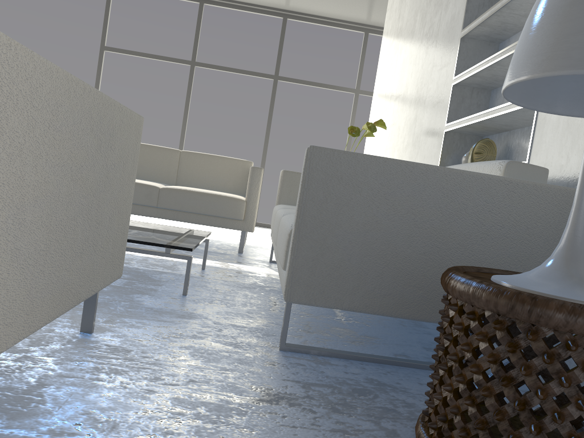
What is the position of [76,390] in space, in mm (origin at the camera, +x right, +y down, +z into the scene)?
(-429, 341, 1006)

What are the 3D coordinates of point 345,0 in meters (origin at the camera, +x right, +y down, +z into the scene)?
(0.55, -2.25, 5.23)

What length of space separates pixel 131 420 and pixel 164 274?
1.41 metres

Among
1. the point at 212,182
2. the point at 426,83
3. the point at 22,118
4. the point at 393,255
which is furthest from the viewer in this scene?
the point at 212,182

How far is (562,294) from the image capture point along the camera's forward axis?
856 millimetres

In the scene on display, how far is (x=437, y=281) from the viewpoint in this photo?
1419 millimetres

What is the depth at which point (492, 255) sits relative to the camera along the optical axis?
1424 millimetres

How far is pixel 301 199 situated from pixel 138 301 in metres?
0.76

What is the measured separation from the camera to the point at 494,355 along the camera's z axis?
2.75 feet

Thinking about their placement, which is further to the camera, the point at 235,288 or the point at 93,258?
the point at 235,288

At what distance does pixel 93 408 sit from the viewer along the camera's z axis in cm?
95

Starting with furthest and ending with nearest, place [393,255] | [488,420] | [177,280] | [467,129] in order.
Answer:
1. [467,129]
2. [177,280]
3. [393,255]
4. [488,420]

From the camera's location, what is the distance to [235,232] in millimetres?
4831

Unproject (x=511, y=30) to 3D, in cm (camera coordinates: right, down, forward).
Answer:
(109, -94, 251)

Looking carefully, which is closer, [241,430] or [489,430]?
[489,430]

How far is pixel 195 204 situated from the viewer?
3.34 m

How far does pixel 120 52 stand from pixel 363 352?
5.22 meters

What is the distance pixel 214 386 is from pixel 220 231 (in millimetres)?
3630

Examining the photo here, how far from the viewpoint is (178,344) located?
54.2 inches

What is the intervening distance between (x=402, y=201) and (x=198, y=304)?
87 centimetres

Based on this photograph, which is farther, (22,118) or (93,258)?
(93,258)

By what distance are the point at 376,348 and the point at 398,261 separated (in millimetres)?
378

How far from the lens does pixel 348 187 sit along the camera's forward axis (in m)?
1.39
